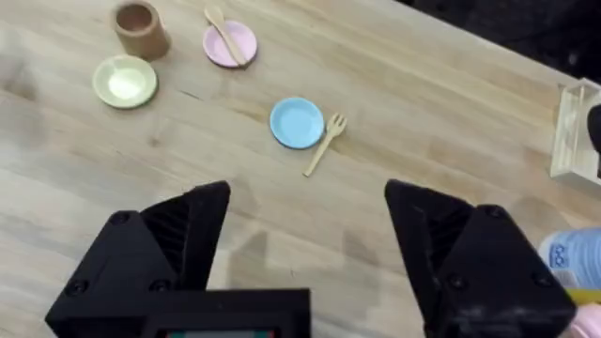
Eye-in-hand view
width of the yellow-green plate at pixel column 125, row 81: 3.3 inches
